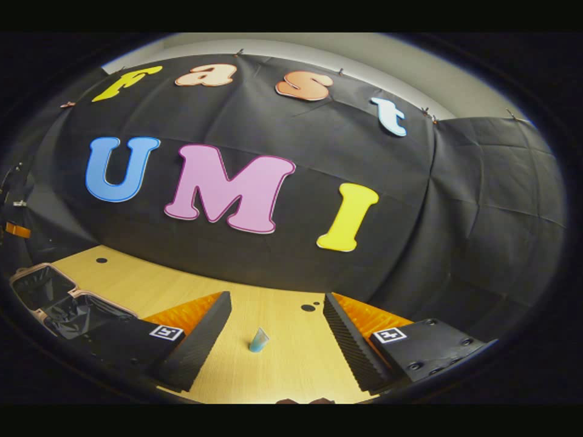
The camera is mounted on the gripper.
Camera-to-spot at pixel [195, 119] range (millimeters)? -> 451 millimeters
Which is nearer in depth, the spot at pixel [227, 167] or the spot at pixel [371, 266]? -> the spot at pixel [227, 167]
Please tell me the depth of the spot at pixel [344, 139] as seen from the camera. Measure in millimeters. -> 553 millimeters
